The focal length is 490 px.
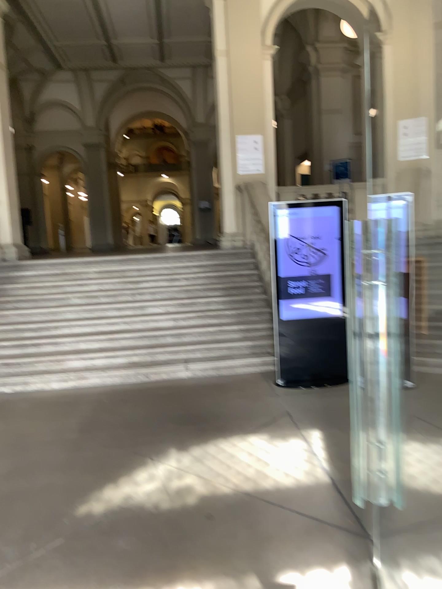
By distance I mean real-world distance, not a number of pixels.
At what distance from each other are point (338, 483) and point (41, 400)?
307 cm

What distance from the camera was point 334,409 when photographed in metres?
4.14

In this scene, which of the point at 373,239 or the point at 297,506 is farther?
the point at 297,506

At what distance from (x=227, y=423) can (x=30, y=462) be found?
151cm

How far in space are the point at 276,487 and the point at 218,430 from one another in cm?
102

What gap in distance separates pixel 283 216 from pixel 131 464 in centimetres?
276

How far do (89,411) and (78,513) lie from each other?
1.74m

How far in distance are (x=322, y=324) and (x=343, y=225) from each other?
3.29ft

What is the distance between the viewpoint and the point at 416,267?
4570mm

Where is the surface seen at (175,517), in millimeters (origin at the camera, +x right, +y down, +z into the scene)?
(-245, 1250, 2676)

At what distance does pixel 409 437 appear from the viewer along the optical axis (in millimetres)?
3559

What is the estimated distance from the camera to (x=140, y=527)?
2.60m

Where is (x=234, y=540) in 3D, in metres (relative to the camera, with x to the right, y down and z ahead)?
(0.07, 1.25, 2.44)

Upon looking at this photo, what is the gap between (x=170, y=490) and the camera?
9.75 feet

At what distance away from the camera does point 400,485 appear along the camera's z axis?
8.95ft

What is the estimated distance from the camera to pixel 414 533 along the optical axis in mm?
2436

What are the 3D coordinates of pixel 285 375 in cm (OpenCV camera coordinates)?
(65, 86, 488)

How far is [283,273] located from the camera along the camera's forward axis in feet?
16.2

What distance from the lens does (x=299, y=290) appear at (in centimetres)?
494
